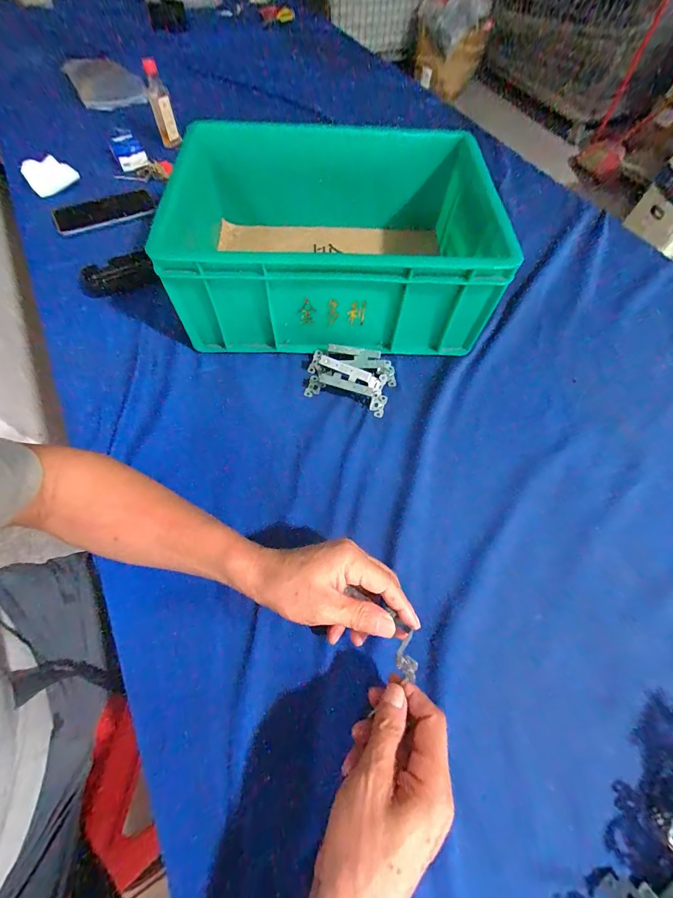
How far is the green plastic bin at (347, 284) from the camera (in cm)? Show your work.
Endpoints: (145, 241), (521, 246)
Physical size ~ 52.6 cm
Size in the image = sqrt((521 - 145)**2 + (246 - 241)**2) = 376 px
Focal length ~ 350 px
Depth = focal length * physical size / size in the image = 350 * 52.6 / 376 = 49.0 cm
